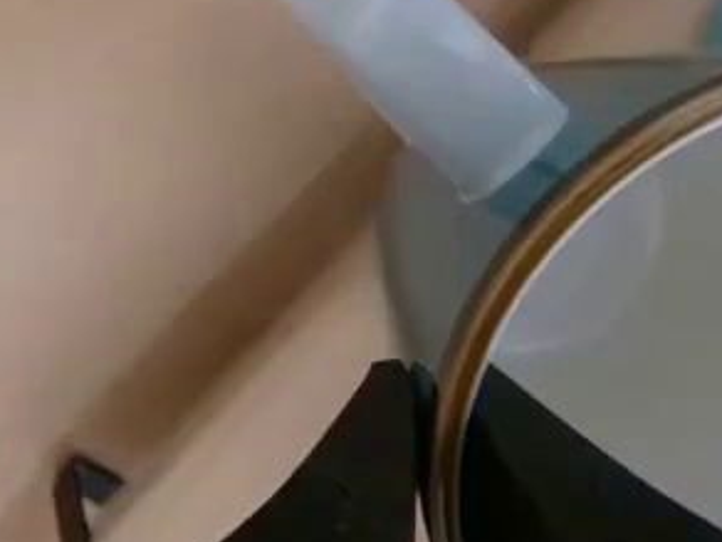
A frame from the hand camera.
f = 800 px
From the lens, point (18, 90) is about 214 mm away.
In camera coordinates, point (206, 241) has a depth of 250 mm.
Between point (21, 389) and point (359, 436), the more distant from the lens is point (21, 389).
